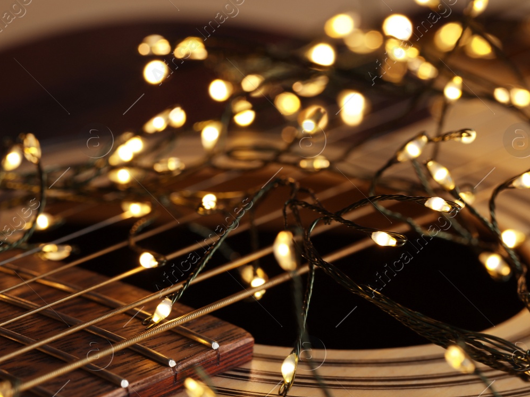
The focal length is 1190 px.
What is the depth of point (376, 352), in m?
0.22
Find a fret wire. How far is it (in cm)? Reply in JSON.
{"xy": [64, 320], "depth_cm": 21.3}
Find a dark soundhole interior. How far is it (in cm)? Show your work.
Location: (331, 303)
Edge pixels: (42, 239), (522, 307)
Apparent size = √((522 - 42)² + (307 - 239)²) = 485 px
Actual size ≈ 9.7 cm
Distance = focal length · actual size / apparent size = 1190 · 9.7 / 485 = 23.8 cm
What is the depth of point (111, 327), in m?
0.21
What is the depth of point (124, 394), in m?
0.20
